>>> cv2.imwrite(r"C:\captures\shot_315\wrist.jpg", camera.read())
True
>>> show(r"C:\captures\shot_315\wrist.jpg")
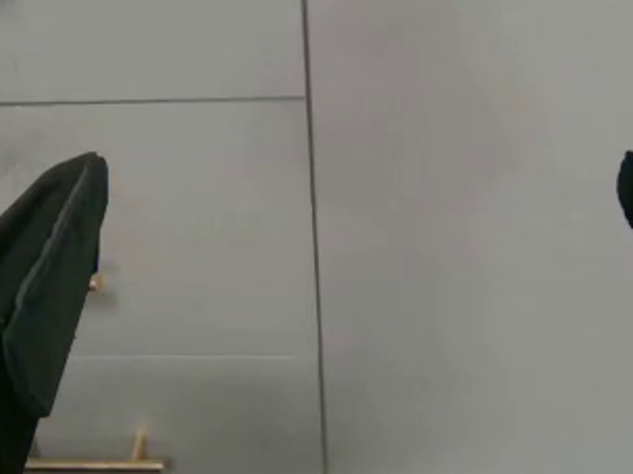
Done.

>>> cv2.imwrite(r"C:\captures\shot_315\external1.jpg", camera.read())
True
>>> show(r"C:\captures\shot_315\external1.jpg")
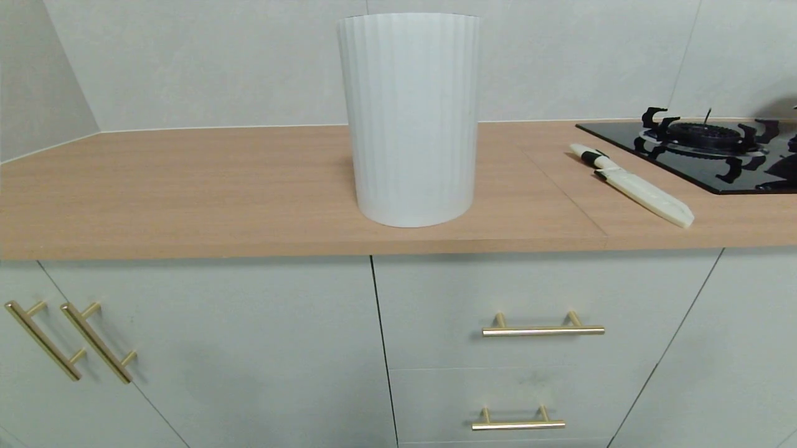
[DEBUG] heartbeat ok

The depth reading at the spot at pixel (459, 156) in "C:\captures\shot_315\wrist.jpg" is 368 mm.
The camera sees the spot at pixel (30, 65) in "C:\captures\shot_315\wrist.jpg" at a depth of 321 mm.
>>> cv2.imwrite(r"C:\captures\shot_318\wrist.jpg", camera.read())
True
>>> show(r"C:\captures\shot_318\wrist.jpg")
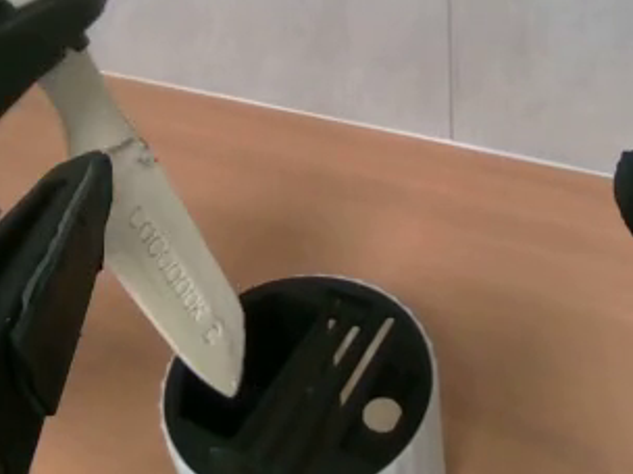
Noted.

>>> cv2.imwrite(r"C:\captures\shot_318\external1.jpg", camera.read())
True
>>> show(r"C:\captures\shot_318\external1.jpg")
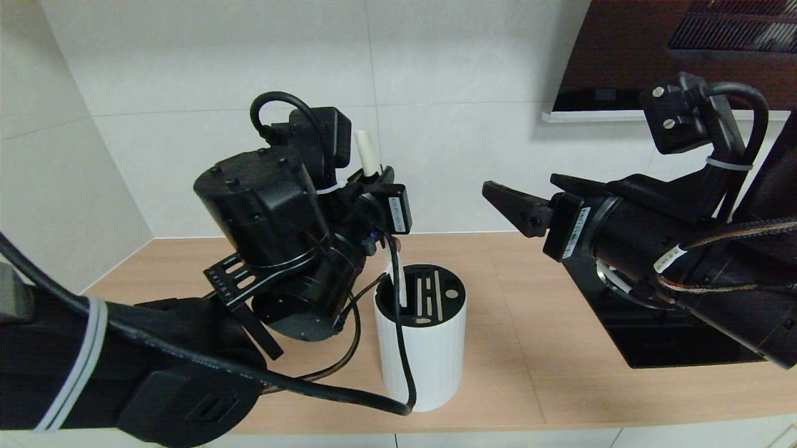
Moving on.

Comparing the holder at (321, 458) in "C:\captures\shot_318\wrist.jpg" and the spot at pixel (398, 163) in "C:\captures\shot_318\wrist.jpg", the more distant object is the spot at pixel (398, 163) in "C:\captures\shot_318\wrist.jpg".
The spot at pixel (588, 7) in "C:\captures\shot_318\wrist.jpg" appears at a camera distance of 644 mm.
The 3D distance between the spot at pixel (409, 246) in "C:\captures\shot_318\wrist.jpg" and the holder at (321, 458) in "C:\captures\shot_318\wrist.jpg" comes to 427 mm.
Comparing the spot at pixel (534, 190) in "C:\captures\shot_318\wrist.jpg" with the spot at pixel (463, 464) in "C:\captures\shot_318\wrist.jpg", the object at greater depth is the spot at pixel (534, 190) in "C:\captures\shot_318\wrist.jpg".
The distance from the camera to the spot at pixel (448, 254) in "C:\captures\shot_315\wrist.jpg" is 425 mm.
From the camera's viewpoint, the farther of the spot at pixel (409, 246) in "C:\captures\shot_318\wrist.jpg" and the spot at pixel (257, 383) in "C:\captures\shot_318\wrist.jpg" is the spot at pixel (409, 246) in "C:\captures\shot_318\wrist.jpg".
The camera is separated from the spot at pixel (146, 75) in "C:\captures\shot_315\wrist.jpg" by 327 mm.
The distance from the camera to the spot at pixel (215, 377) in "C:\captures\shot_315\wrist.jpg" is 520 mm.
